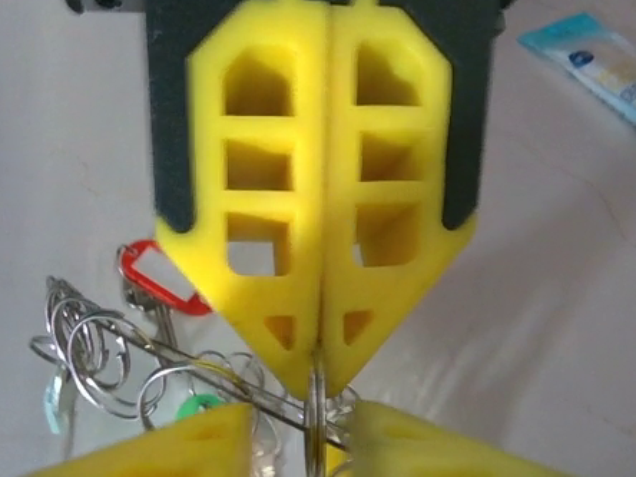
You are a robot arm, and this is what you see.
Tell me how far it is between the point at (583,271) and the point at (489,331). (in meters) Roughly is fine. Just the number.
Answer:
0.08
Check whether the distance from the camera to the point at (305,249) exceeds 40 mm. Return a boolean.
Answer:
true
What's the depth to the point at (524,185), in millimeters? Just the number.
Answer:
347
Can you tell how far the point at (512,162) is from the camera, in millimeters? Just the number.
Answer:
357
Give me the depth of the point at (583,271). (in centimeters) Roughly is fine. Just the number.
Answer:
32
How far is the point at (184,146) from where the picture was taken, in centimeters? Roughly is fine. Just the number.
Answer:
8
